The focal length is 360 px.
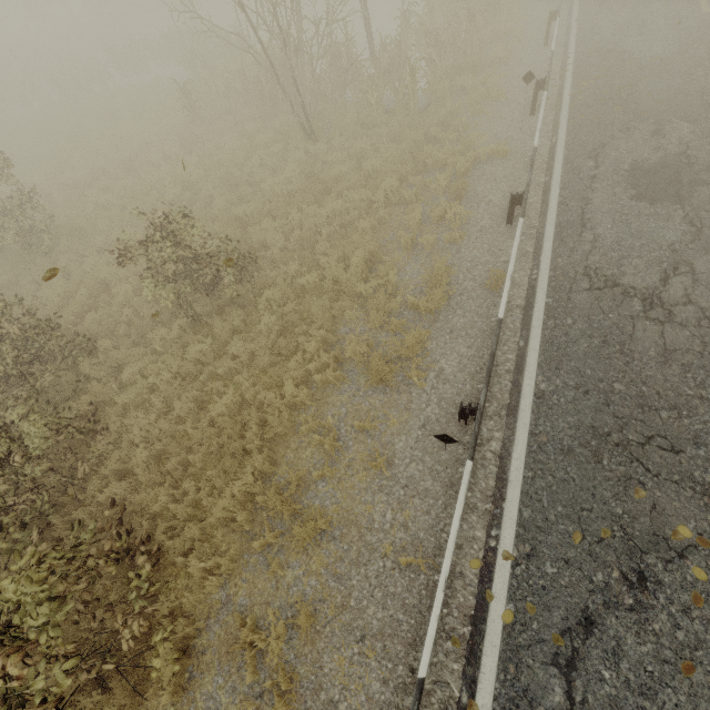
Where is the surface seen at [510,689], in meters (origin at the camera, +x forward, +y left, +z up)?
(3.88, -1.71, -3.66)

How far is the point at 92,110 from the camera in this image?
2000 centimetres

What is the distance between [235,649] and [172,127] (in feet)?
63.5

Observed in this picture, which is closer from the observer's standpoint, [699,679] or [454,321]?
[699,679]

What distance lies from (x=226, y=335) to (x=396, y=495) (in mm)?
4999

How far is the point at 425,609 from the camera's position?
4566mm

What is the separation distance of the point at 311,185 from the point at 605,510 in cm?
997

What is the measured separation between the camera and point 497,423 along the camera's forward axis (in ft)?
18.5

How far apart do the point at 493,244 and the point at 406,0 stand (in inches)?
923

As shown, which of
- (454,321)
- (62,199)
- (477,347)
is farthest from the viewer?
(62,199)

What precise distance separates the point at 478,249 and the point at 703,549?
20.1 ft

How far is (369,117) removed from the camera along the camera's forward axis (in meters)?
12.2

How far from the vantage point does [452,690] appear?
13.4ft

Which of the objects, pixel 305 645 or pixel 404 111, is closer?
pixel 305 645

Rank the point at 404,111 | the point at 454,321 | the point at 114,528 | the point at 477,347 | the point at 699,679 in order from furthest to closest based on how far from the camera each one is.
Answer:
the point at 404,111 > the point at 454,321 > the point at 477,347 > the point at 114,528 > the point at 699,679

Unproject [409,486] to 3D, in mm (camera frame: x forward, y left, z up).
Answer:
(5445, -842, -2016)

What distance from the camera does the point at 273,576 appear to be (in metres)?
5.16

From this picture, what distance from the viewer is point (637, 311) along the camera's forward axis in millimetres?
5992

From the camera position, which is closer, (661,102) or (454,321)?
(454,321)

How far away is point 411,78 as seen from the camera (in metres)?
11.4

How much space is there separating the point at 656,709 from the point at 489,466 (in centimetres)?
276

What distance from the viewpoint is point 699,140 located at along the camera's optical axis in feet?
26.0

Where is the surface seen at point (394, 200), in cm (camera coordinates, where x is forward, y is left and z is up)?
(952, -106, 415)
